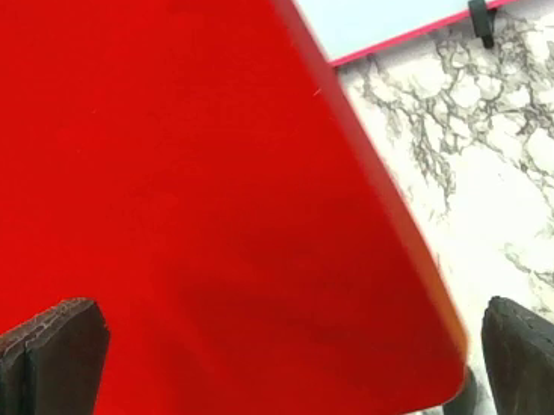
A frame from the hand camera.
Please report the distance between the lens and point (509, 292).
441 mm
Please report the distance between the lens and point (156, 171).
160 mm
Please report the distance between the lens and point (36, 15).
152 mm
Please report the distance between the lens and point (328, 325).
164 mm
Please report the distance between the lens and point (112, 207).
169 mm
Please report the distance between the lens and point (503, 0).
525 mm
